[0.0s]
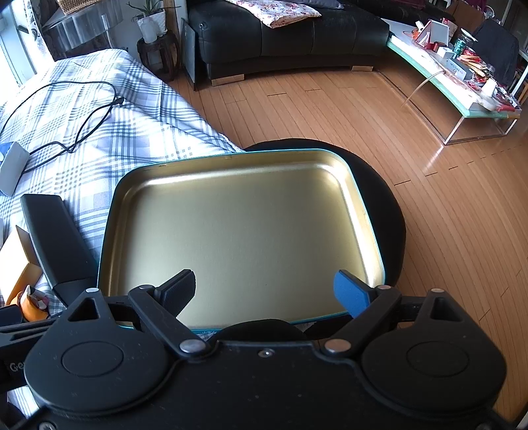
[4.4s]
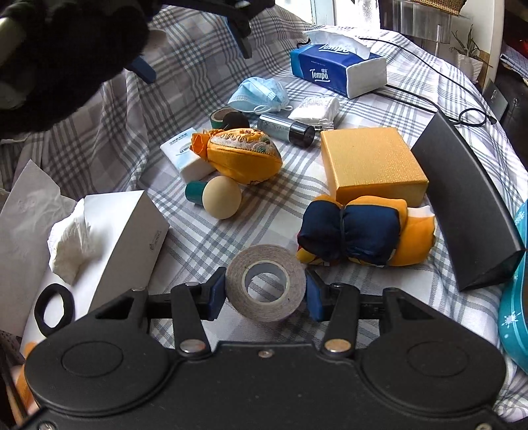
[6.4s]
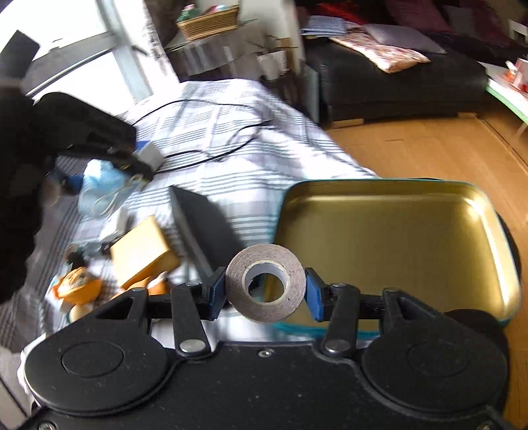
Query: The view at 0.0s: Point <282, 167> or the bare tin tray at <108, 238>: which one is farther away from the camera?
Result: point <282, 167>
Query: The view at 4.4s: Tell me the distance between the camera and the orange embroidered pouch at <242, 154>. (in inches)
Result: 7.6 inches
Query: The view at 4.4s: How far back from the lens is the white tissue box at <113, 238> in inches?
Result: 6.4 inches
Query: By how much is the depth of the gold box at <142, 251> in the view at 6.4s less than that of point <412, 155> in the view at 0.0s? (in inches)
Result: 23.5 inches
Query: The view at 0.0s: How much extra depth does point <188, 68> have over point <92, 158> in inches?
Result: 25.7 inches
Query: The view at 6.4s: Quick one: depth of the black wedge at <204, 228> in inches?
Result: 10.6 inches
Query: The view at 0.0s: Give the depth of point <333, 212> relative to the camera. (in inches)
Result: 11.9 inches
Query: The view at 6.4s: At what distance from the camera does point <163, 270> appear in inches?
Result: 11.4 inches
